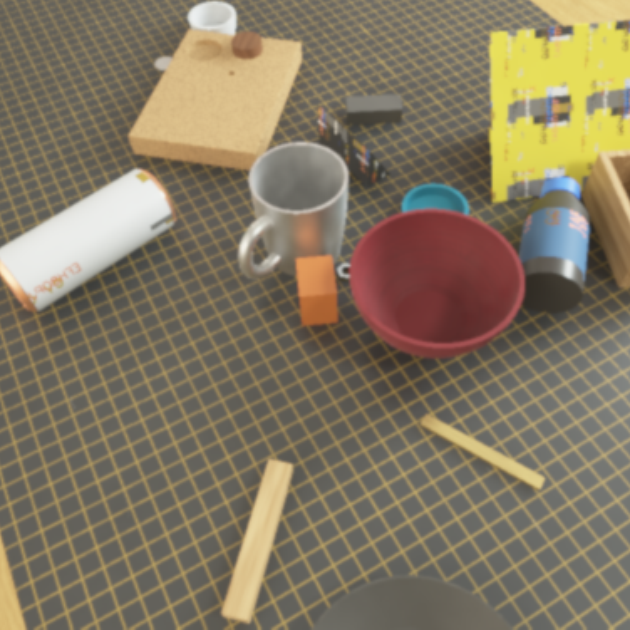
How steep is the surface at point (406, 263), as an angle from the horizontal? 51°
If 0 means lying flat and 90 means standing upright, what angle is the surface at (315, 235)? 87°
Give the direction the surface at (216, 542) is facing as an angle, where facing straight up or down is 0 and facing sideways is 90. 0°
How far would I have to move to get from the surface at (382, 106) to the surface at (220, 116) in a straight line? 15 cm
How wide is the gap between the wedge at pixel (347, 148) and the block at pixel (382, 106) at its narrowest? 1 cm
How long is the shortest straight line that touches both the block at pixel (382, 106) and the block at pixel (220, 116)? 6 cm
